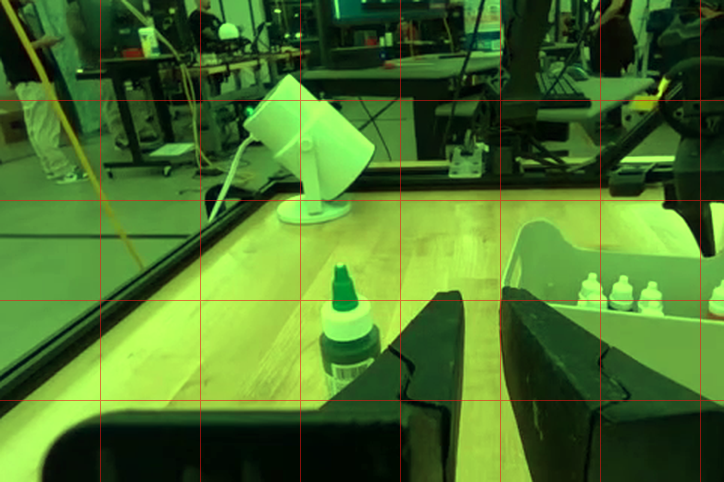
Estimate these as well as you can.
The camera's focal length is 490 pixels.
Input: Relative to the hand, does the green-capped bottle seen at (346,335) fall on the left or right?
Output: Left
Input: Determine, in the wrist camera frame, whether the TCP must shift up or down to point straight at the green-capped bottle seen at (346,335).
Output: Down
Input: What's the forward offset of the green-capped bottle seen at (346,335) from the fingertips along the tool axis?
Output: 13.1 cm
